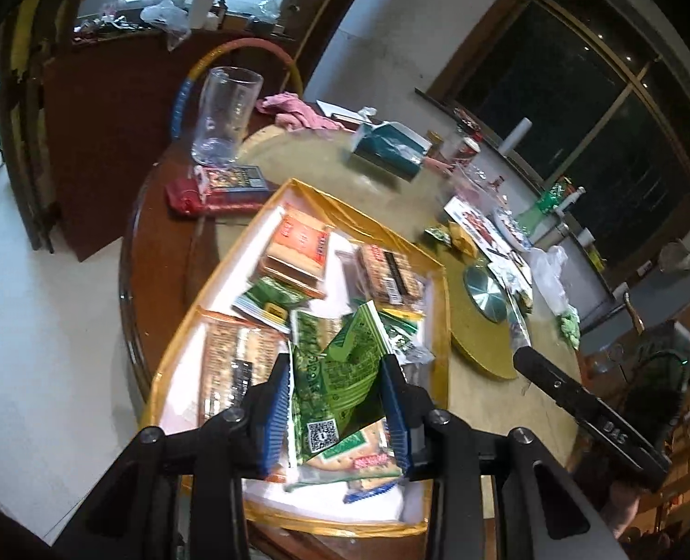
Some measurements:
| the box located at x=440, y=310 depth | 12 in |
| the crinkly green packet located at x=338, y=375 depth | 5 in |
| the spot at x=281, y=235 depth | 10 in |
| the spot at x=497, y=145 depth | 55 in |
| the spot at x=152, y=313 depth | 9 in |
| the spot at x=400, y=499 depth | 7 in |
